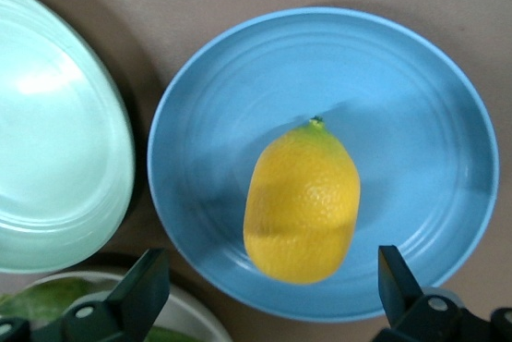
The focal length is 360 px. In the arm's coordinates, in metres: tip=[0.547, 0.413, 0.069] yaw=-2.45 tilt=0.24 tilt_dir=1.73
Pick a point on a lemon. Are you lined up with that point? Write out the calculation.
Lemon: pixel (302, 203)
Going straight down, the gripper lands at: (274, 249)
Offset right in the picture: about 0.012 m
Offset up in the picture: about 0.020 m
Picture right, in the arm's axes = (cos(yaw), sin(yaw)) = (cos(-2.45), sin(-2.45)) = (-0.770, -0.638)
Picture up, in the arm's axes = (-sin(yaw), cos(yaw)) = (0.638, -0.770)
Move = offset right * picture right + offset up * picture up = 0.012 * (-0.770, -0.638) + 0.020 * (0.638, -0.770) = (0.004, -0.023) m
Goal = tip + move = (0.547, 0.413) + (0.004, -0.023) = (0.551, 0.390) m
Length of the move = sqrt(0.004^2 + (-0.023)^2) = 0.023 m
Lined up (within 0.02 m)? 0.023 >= 0.02, so no
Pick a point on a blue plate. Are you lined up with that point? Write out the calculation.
Blue plate: pixel (415, 129)
Going straight down, the gripper lands at: (274, 249)
Offset right in the picture: about 0.071 m
Offset up in the picture: about 0.040 m
Picture right, in the arm's axes = (cos(yaw), sin(yaw)) = (cos(-2.45), sin(-2.45)) = (-0.770, -0.638)
Picture up, in the arm's axes = (-sin(yaw), cos(yaw)) = (0.638, -0.770)
Move = offset right * picture right + offset up * picture up = 0.071 * (-0.770, -0.638) + 0.040 * (0.638, -0.770) = (-0.029, -0.076) m
Goal = tip + move = (0.547, 0.413) + (-0.029, -0.076) = (0.518, 0.337) m
Length of the move = sqrt((-0.029)^2 + (-0.076)^2) = 0.081 m
Lined up (within 0.02 m)? 0.081 >= 0.02, so no
